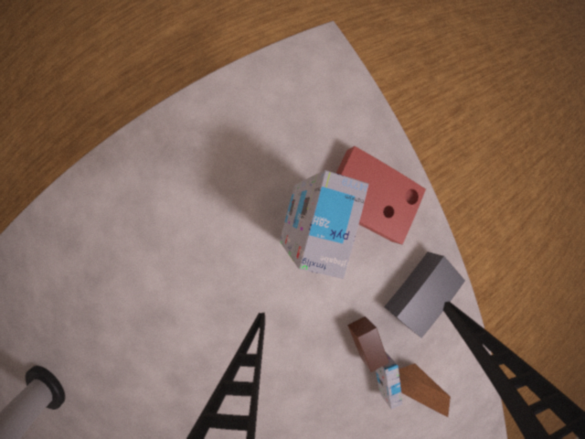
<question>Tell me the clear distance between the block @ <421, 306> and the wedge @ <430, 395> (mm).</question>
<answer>77 millimeters</answer>
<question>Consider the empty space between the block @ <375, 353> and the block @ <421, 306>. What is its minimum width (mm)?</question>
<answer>33 millimeters</answer>
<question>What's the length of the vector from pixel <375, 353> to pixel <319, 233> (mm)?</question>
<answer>251 millimeters</answer>
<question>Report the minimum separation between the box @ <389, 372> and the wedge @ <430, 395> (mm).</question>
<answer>11 millimeters</answer>
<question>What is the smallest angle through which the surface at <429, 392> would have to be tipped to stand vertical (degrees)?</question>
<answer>19°</answer>
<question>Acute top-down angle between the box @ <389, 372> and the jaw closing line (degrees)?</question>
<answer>76°</answer>
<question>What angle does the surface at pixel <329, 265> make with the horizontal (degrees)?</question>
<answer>0°</answer>
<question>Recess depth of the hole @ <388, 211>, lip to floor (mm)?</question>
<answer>16 millimeters</answer>
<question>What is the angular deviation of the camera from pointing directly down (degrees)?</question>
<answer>8°</answer>
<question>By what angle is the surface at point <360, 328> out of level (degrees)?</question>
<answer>90°</answer>
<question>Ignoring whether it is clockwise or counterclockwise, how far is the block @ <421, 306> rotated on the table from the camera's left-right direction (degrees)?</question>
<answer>49°</answer>
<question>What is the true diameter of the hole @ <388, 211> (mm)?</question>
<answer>17 millimeters</answer>
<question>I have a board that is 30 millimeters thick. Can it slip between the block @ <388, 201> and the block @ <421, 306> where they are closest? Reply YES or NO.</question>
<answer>YES</answer>
